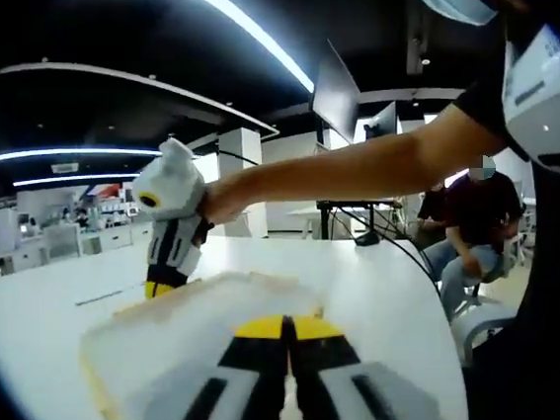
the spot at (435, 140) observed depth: 19.7 centimetres
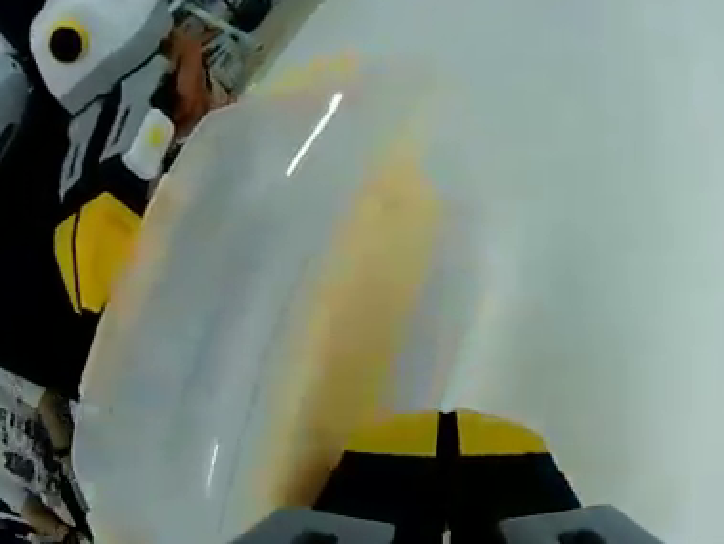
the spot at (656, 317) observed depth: 11.5 centimetres
